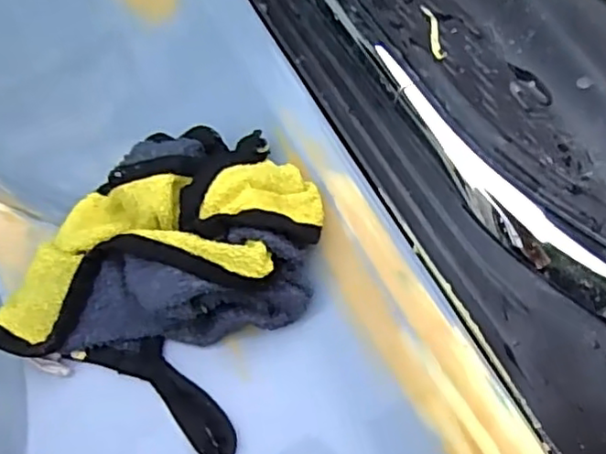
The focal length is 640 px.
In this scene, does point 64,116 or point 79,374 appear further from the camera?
point 64,116

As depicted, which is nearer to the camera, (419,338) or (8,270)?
(419,338)

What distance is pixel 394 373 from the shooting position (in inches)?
9.96

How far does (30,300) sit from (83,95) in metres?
0.129

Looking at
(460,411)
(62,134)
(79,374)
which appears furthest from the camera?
(62,134)

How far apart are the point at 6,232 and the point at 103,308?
0.065 meters

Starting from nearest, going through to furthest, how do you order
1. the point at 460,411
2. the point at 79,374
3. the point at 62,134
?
the point at 460,411 → the point at 79,374 → the point at 62,134

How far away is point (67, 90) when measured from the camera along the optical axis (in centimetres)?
35.1

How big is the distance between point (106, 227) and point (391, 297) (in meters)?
0.119

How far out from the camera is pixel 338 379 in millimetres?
258

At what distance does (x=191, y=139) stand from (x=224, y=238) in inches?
1.96

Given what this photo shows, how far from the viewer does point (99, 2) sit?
14.43 inches

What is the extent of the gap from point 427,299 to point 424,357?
2.3 cm

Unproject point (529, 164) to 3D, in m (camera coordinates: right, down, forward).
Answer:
(0.097, -0.027, 0.272)

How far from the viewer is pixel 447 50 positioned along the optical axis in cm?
30.1

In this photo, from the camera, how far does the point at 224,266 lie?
0.239 meters

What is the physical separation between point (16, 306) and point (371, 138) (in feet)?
0.535

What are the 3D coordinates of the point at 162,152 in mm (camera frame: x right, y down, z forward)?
(-56, -30, 262)

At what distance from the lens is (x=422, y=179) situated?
0.274 m

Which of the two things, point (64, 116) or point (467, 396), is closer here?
point (467, 396)

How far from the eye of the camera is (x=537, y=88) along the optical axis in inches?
11.85

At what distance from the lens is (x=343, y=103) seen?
295mm

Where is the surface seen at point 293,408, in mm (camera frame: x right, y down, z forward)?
(-4, 74, 260)
